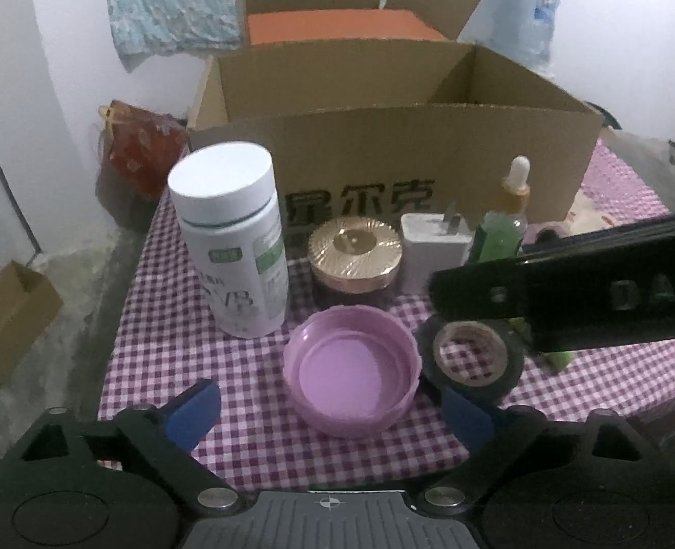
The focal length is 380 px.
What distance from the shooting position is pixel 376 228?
22.5 centimetres

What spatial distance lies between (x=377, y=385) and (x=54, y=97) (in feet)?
3.202

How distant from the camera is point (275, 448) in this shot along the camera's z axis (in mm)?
174

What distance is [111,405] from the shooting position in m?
0.186

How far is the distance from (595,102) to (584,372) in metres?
2.049

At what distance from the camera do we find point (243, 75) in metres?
0.347

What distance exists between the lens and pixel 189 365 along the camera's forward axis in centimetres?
20.8

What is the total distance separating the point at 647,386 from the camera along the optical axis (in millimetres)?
186

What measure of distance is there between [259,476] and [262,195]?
0.131 metres

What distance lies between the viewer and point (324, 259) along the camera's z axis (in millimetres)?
210

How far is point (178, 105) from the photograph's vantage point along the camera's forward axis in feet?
4.126

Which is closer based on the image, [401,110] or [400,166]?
[401,110]

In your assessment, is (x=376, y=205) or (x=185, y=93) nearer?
(x=376, y=205)

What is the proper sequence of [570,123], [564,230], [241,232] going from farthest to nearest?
[564,230] > [570,123] > [241,232]

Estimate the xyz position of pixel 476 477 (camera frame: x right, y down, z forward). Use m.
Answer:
(0.027, 0.038, 0.062)

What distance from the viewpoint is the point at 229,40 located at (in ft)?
3.729

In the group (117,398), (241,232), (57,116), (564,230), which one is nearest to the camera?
(241,232)

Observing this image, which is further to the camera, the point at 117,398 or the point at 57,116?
the point at 57,116

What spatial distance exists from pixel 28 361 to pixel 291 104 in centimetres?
85.0

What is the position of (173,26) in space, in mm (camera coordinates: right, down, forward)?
(-565, -879, 1052)

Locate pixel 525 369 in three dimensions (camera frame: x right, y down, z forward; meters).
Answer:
(0.112, 0.055, 0.203)

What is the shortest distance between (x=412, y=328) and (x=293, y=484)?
0.372ft

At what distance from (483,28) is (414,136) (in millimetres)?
1461
